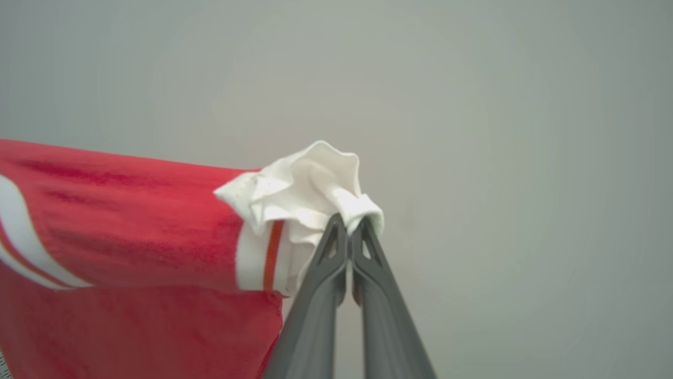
> Give me the range from the camera to the spot at pixel column 238, row 7.
12.2 in
> which is nearer, the spot at pixel column 480, row 35 or the spot at pixel column 170, row 92
the spot at pixel column 480, row 35
> I want to know how far the spot at pixel column 126, row 54 is from the camera.
13.0 in
> What depth does the camera see the spot at pixel column 279, row 55 at?
12.3 in
> The spot at pixel column 473, row 256: more than 30 in from the lens or not? (Y/N)
N
> Estimate the distance between the camera and the spot at pixel column 588, row 323.
12.2 in
> For the log: distance between the spot at pixel column 126, row 54 and the spot at pixel column 170, row 92?
2.7 in
